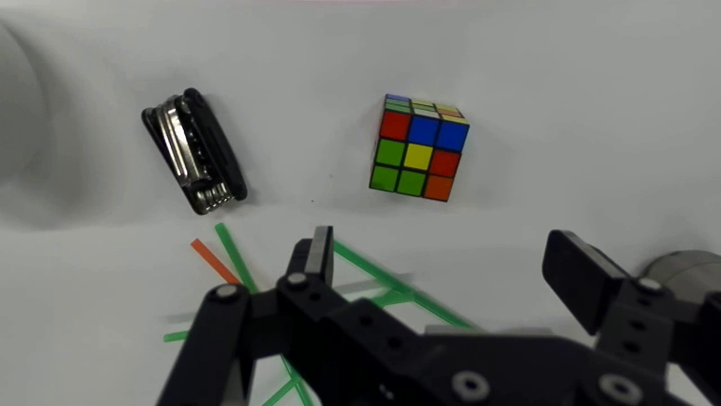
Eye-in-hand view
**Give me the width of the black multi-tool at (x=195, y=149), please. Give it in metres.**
About 0.046 metres across.

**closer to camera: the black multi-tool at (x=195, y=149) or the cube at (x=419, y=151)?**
The cube is in front.

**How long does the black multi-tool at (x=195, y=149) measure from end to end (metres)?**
I make the black multi-tool at (x=195, y=149) about 0.085 metres.

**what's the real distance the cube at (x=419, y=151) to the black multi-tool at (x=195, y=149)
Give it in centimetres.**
~16.2 centimetres

